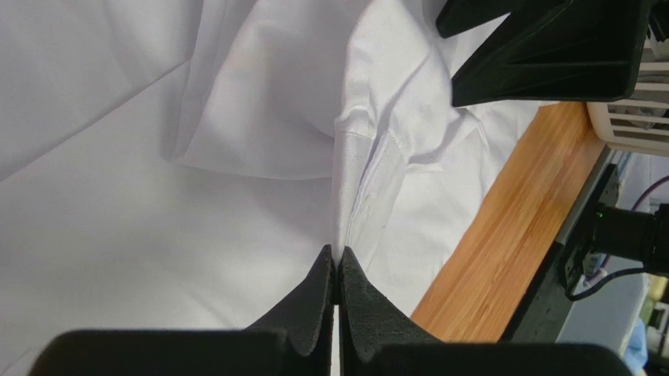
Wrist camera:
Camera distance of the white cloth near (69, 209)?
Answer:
It's 0.140 meters away.
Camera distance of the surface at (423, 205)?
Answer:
It's 0.261 meters away.
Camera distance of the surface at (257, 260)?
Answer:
It's 0.195 meters away.
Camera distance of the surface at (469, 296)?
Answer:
It's 0.352 meters away.
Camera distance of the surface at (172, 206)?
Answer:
It's 0.164 meters away.
